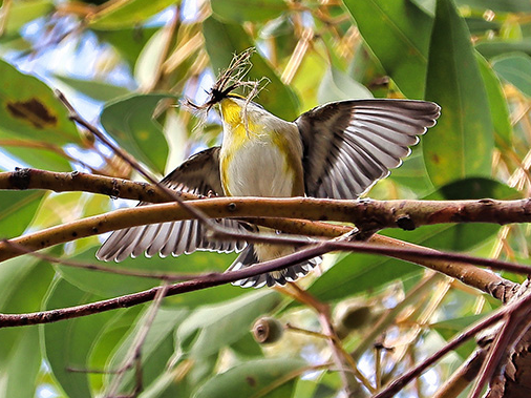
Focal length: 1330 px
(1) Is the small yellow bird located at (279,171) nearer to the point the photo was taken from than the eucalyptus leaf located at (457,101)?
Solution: No.
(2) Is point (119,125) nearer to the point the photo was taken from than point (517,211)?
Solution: No.
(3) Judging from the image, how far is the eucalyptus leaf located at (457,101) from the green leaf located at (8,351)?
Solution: Best guess: 0.240 m.
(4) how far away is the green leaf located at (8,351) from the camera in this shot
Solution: Somewhere near 0.603 m.
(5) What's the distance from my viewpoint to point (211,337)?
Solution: About 0.572 m.
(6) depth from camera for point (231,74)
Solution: It's roughly 0.563 m from the lens.
